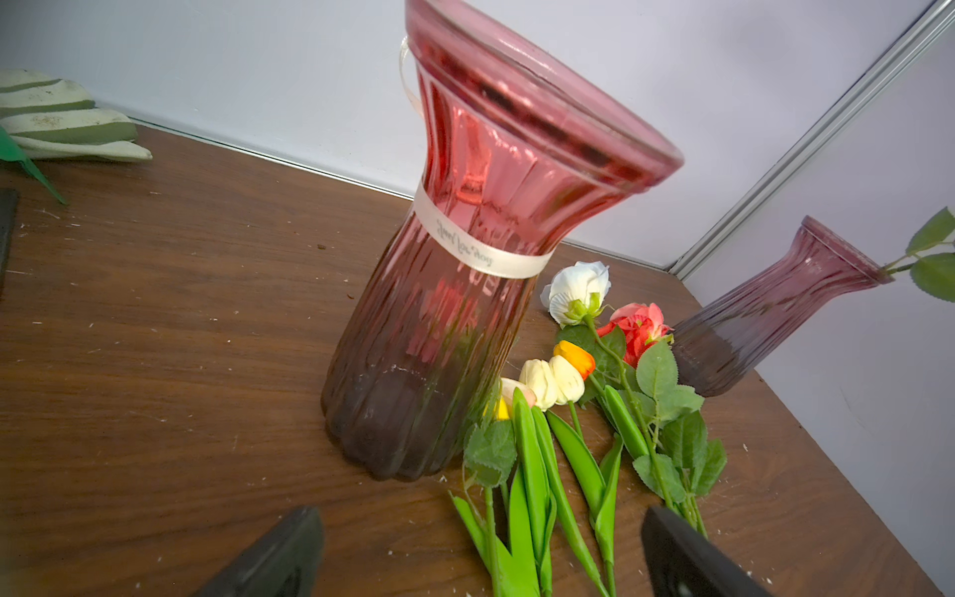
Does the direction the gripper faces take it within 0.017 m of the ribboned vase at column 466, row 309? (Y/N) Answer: N
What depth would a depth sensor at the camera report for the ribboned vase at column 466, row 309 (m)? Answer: That's 0.138 m.
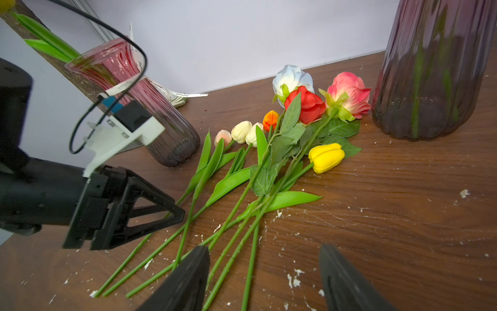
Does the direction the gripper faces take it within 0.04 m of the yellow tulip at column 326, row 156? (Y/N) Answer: N
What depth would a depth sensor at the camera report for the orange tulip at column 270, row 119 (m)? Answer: That's 0.328 m.
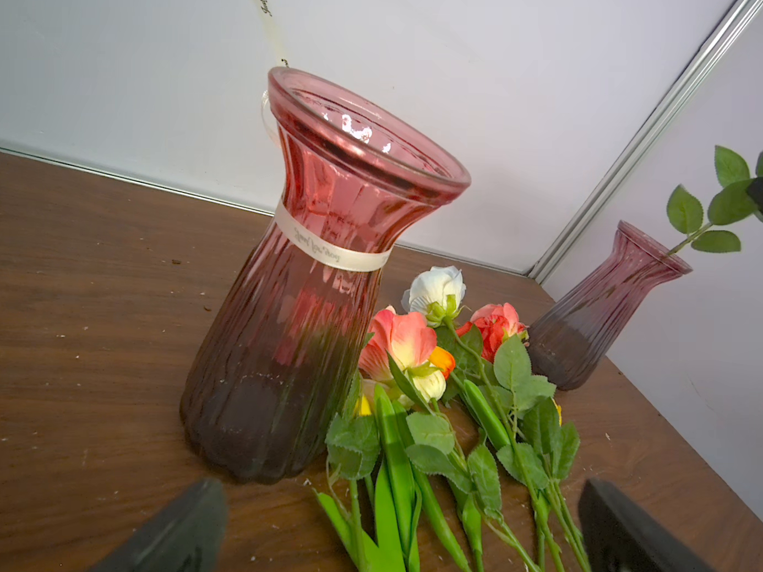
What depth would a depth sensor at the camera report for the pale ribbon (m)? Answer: That's 0.170 m.
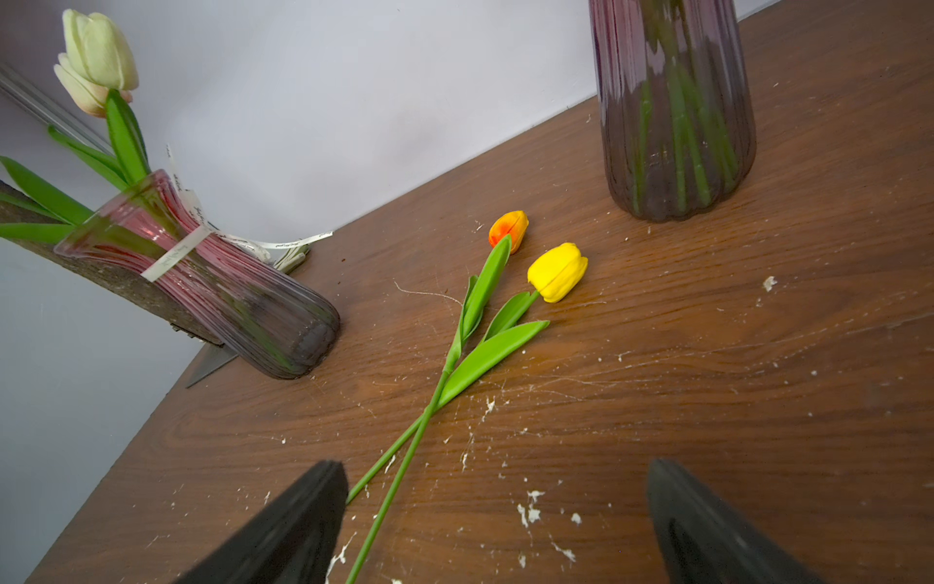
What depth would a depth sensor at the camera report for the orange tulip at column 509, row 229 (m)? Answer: That's 0.325 m.
